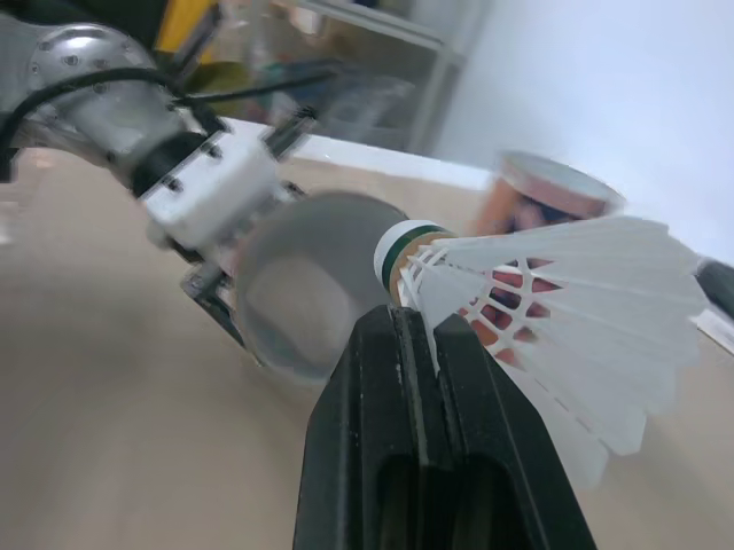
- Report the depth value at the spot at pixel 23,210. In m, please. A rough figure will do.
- ~0.33 m
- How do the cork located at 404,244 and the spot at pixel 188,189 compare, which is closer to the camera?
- the cork located at 404,244
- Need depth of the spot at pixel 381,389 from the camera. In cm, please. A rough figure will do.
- ~6 cm
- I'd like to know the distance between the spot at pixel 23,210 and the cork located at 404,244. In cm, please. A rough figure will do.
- ~34 cm
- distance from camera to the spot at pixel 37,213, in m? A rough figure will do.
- ~0.33 m
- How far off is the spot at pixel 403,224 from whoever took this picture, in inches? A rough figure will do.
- ~5 in
